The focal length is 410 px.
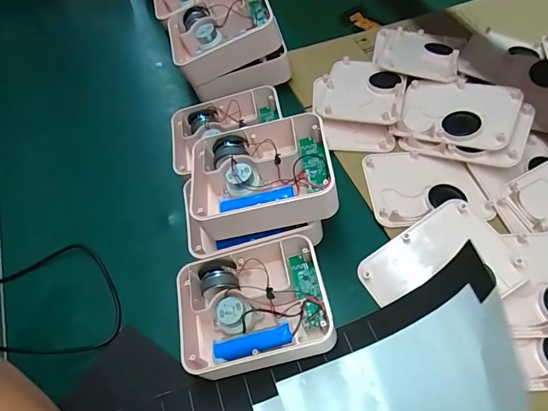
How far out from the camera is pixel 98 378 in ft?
1.185

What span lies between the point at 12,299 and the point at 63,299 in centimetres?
5.4

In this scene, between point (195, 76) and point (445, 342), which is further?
point (195, 76)

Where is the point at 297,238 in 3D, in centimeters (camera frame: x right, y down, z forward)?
(2.1, 3.0, 36.9)

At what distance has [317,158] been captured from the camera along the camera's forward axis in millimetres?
390

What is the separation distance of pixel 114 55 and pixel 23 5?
17.2 cm

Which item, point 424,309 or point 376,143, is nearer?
point 424,309

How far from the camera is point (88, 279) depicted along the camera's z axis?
0.419 m

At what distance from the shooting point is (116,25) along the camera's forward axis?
773 mm

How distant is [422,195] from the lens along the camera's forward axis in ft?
1.449

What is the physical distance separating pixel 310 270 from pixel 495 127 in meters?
0.258

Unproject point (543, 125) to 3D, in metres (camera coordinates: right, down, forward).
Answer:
(0.305, -0.091, 0.466)

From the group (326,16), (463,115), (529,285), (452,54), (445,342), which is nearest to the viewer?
(445,342)

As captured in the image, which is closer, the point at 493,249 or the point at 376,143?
the point at 493,249

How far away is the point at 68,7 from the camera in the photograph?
2.507 feet

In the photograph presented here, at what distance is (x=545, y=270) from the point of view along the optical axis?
1.233 ft

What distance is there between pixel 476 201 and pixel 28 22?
2.806 feet

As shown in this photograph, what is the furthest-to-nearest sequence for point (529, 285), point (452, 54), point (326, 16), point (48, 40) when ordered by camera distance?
point (326, 16), point (48, 40), point (452, 54), point (529, 285)

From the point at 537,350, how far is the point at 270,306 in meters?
0.229

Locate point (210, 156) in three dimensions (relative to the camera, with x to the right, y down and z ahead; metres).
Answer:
(-0.063, -0.048, 0.405)

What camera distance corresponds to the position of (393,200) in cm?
43.7

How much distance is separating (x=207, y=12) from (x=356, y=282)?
0.364m

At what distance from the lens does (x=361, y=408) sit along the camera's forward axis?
342 millimetres
